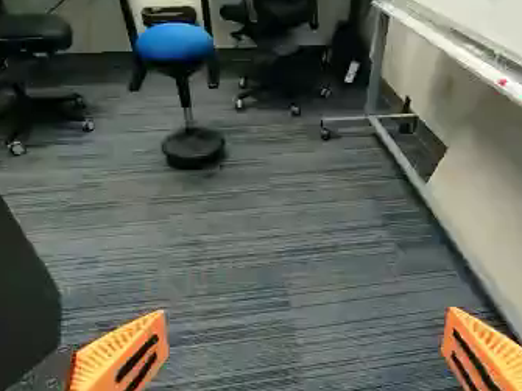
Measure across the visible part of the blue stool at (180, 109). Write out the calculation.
True span ≈ 62.1 cm
Edge pixels: (172, 24), (187, 168)
Span in the image = √((187 − 172)² + (168 − 24)²) = 145 px
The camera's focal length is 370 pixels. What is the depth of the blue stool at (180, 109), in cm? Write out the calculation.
Distance from the camera = focal length × true span ÷ span in the image = 370 × 62.1 ÷ 145 = 158.5 cm
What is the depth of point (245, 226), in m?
1.56
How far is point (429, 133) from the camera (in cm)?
201.4
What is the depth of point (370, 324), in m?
1.21
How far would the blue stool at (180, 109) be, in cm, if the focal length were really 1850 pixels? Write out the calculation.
Distance from the camera = focal length × true span ÷ span in the image = 1850 × 62.1 ÷ 145 = 792.3 cm
